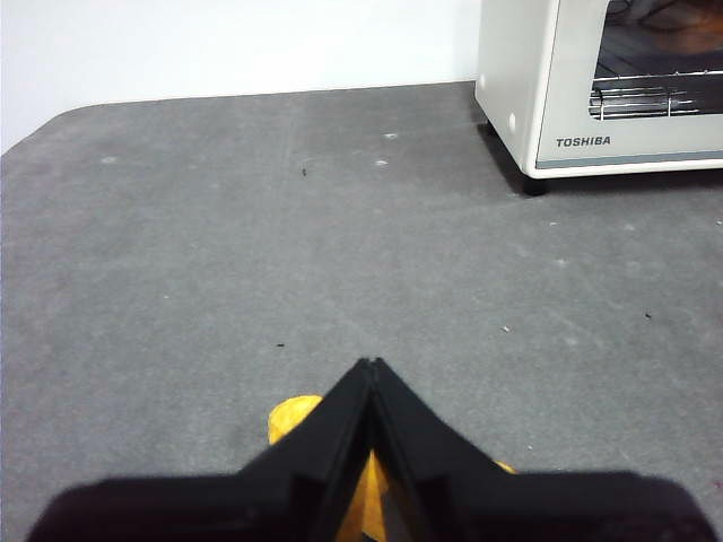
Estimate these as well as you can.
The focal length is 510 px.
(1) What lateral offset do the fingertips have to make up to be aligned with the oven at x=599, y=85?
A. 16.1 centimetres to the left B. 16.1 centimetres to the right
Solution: B. 16.1 centimetres to the right
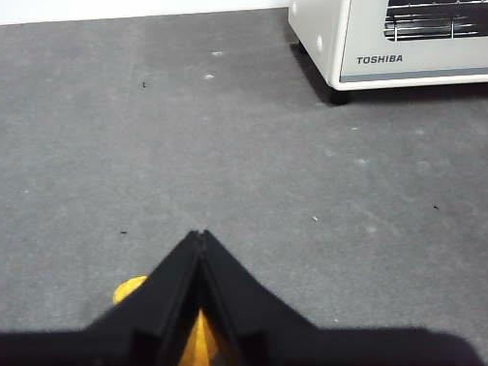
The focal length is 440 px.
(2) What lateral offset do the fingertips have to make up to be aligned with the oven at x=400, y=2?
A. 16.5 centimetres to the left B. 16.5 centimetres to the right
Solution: B. 16.5 centimetres to the right
